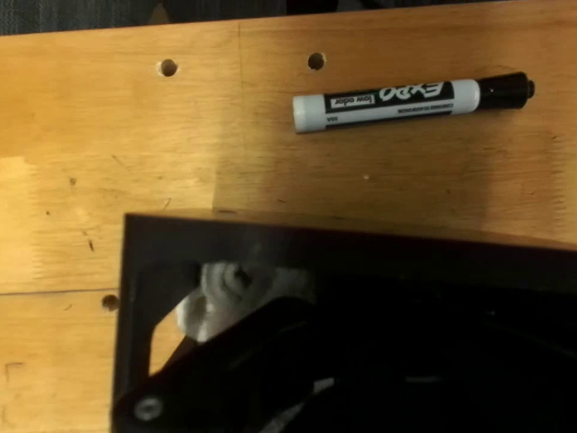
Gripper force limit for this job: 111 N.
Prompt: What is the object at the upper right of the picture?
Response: It is an Expo dry-erase marker with a black cap.

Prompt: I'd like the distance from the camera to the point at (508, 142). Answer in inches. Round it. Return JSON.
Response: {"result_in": 9}

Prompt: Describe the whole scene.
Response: A marker lies on a wooden surface that has a few round holes in it. A large dark frame or piece of equipment covers the lower right, and something whitish and soft-looking shows through a gap in it.

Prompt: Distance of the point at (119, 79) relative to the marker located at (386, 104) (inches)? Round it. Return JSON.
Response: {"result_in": 6}

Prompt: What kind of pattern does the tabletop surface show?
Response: Wood grain

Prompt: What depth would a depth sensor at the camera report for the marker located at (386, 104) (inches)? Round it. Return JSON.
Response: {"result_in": 9}

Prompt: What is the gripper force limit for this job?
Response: 111 N

